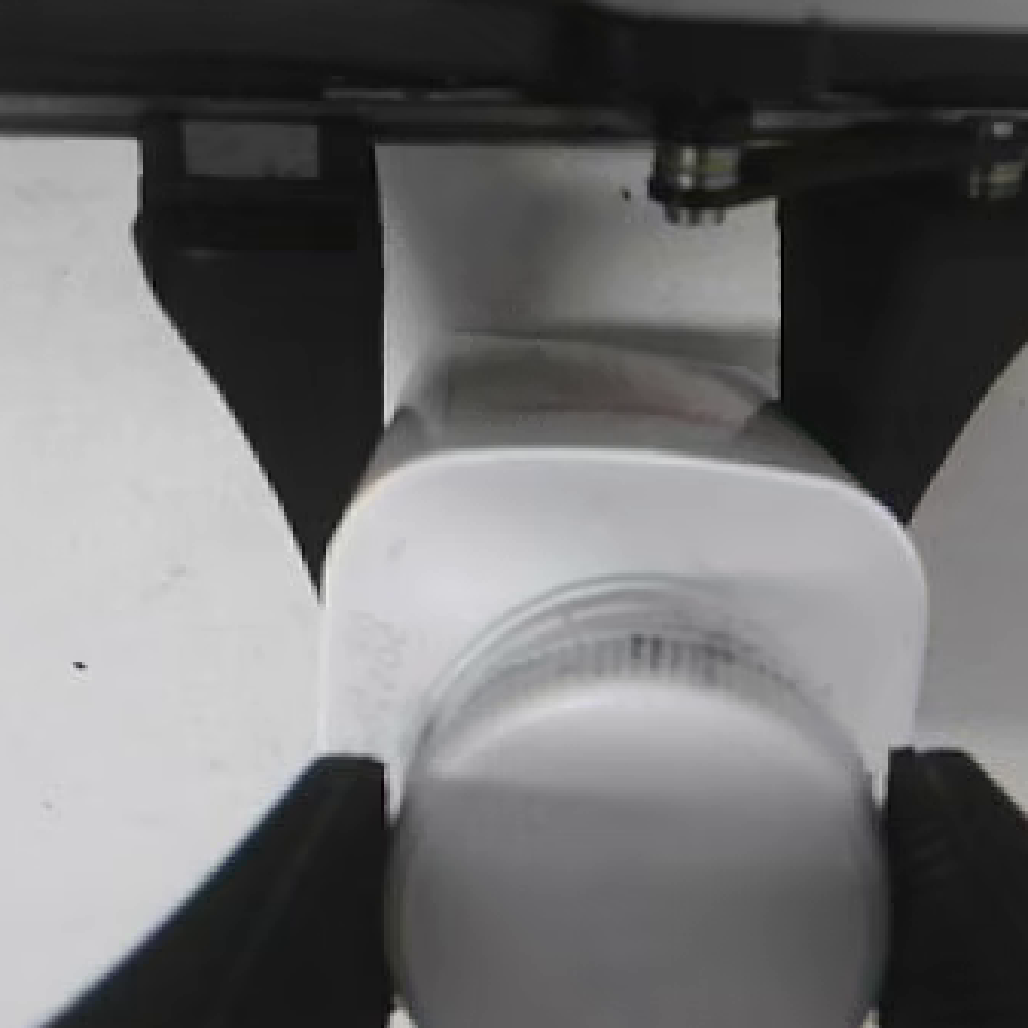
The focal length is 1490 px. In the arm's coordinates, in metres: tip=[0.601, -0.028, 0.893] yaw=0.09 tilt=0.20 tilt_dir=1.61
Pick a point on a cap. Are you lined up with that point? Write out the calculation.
Cap: pixel (636, 950)
Going straight down, the gripper lands at: (642, 868)
Gap right in the image ~ 0.000 m
Gap up in the image ~ -0.003 m
Image right, in the arm's axes = (cos(yaw), sin(yaw)) = (cos(0.09), sin(0.09)) = (0.996, 0.090)
Image up, in the arm's axes = (-sin(yaw), cos(yaw)) = (-0.090, 0.996)
Move = gap right * image right + gap up * image up = 0.000 * (0.996, 0.090) + (-0.003) * (-0.090, 0.996) = (0.000, -0.003) m
Goal = tip + move = (0.601, -0.028) + (0.000, -0.003) = (0.601, -0.031) m
Length of the move = sqrt(0.000**2 + (-0.003)**2) = 0.003 m
Lined up (within 0.02 m)? 0.003 < 0.02, so yes
